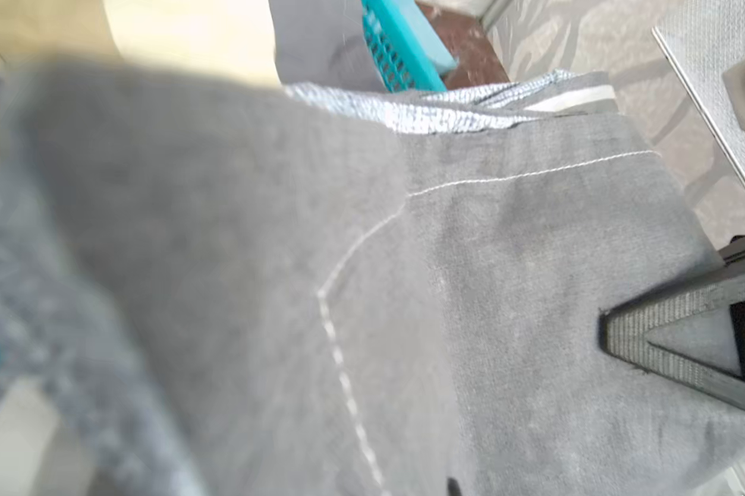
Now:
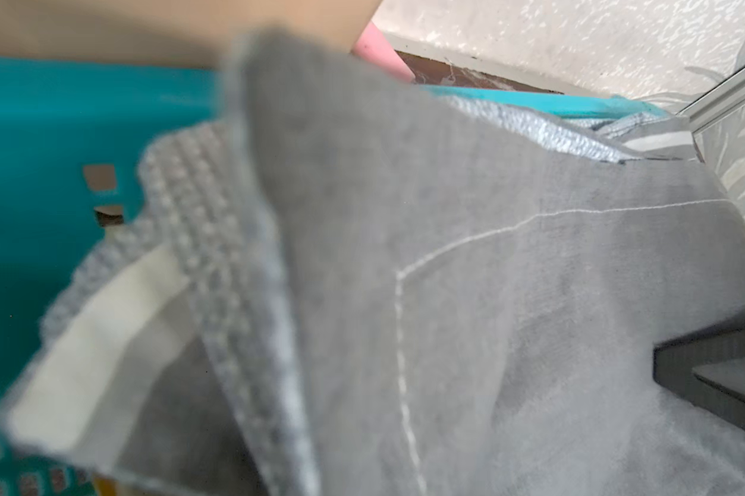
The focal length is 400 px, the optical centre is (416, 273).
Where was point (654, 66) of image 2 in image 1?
out of view
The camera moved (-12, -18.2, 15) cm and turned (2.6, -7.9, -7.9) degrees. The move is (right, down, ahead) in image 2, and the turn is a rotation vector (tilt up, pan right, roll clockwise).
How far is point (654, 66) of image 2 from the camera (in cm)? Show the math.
Same point in image 1: out of view, so can't triangulate
Estimated depth ≈ 49.6 cm
